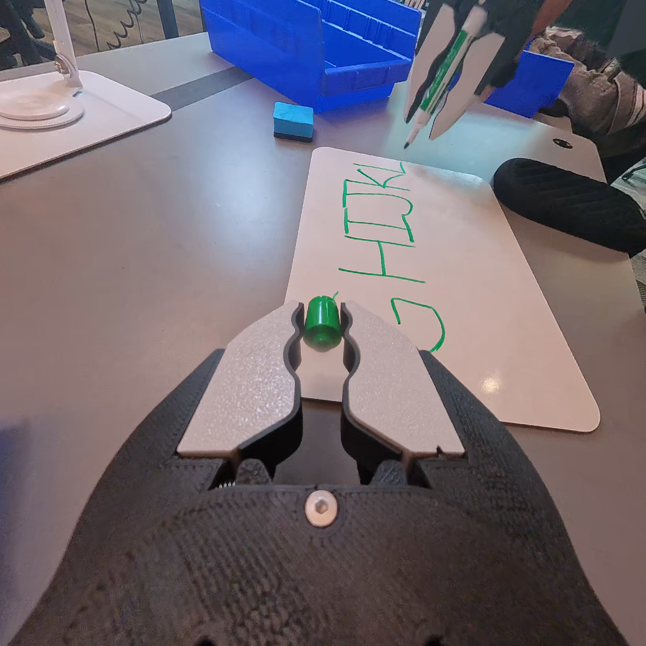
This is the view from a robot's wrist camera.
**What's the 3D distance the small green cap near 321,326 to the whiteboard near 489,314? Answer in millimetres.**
approximately 175 mm

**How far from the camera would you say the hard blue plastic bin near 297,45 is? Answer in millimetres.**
approximately 351 mm

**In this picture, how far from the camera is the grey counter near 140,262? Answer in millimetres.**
approximately 204 mm

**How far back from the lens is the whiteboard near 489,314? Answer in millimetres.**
approximately 227 mm

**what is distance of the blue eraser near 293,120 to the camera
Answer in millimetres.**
approximately 327 mm

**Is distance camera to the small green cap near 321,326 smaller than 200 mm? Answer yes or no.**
yes

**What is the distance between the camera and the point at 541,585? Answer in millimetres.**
approximately 41 mm

